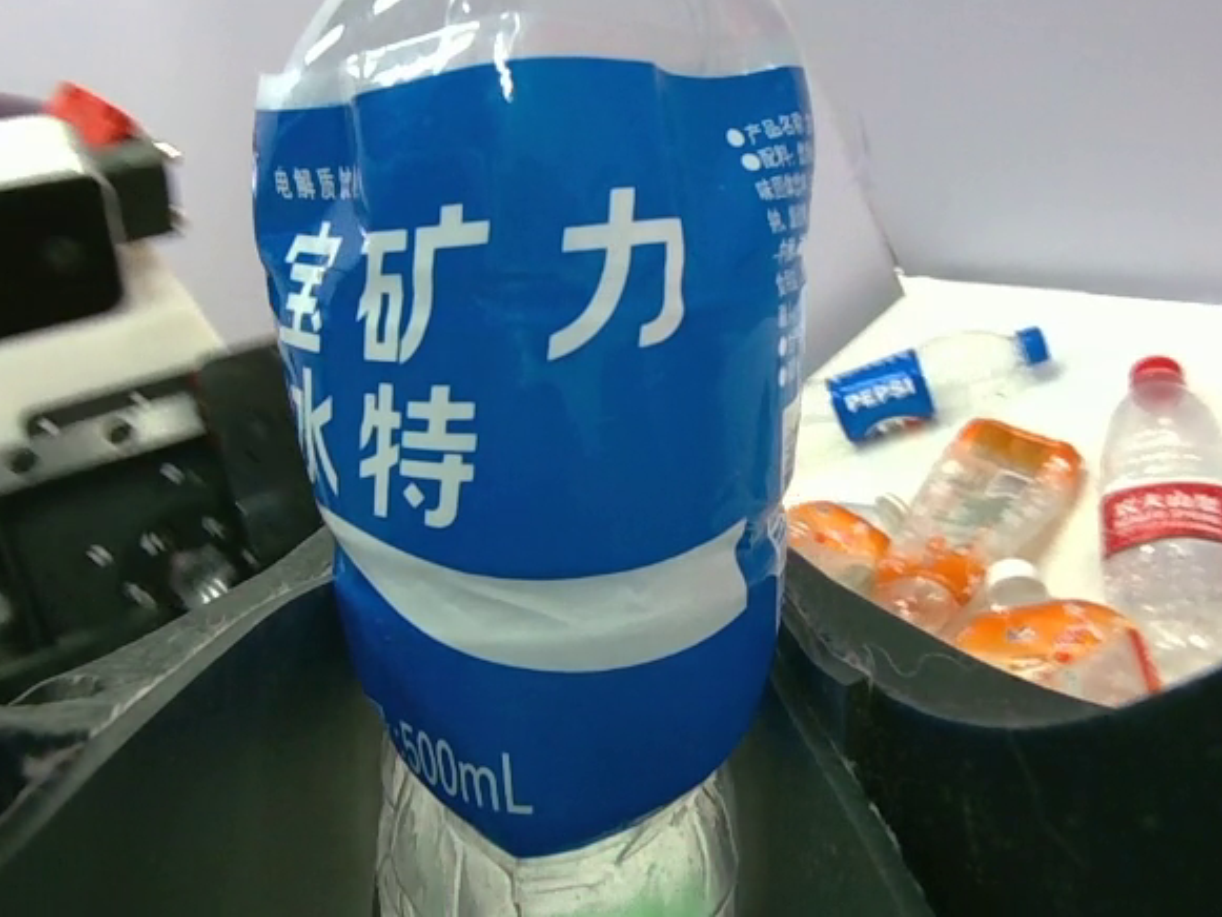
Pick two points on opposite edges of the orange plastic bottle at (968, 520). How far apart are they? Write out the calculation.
Actual size ≈ 8.1 cm
Opposite edges: (922, 489), (1020, 555)
Apparent size = √((1020 - 922)² + (555 - 489)²) = 118 px
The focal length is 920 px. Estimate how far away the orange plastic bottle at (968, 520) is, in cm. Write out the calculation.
Distance = focal length × actual size / apparent size = 920 × 8.1 / 118 = 63.2 cm
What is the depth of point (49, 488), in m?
0.202
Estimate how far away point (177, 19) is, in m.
0.651
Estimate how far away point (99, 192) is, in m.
0.193
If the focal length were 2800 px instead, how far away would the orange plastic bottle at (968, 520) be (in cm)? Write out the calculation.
Distance = focal length × actual size / apparent size = 2800 × 8.1 / 118 = 192.2 cm
